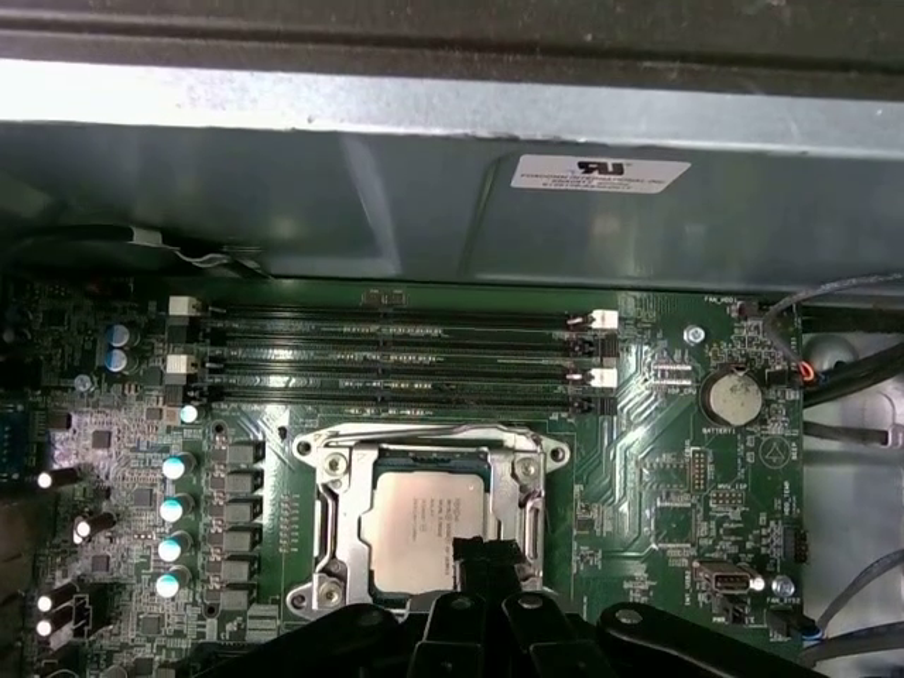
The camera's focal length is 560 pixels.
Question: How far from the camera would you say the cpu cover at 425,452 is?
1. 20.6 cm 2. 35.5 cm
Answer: 1

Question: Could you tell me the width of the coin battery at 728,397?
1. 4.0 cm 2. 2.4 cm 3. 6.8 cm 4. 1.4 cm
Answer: 2

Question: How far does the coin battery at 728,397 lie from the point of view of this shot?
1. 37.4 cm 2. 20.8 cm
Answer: 2

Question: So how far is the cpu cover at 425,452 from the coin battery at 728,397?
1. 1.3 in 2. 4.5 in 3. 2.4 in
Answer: 2

